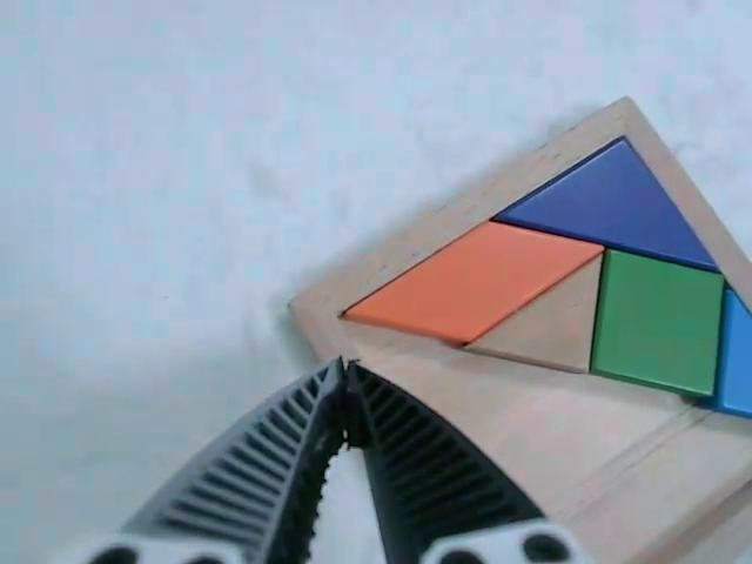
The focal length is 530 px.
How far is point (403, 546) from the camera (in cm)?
8.1
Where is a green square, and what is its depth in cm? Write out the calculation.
Location: (657, 321)
Edge pixels: (595, 314), (719, 332)
Size in the image = sqrt((719 - 595)^2 + (332 - 314)^2) = 125 px
Physical size ≈ 3.5 cm
Depth = focal length * physical size / size in the image = 530 * 3.5 / 125 = 14.8 cm
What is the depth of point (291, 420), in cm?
10.7
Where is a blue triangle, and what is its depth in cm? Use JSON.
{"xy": [611, 206], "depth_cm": 15.2}
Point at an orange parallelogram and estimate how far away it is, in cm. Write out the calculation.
Location: (476, 283)
Edge pixels: (450, 243), (500, 322)
Size in the image = sqrt((500 - 450)^2 + (322 - 243)^2) = 93 px
Physical size ≈ 2.5 cm
Depth = focal length * physical size / size in the image = 530 * 2.5 / 93 = 14.2 cm
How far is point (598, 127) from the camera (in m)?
0.16
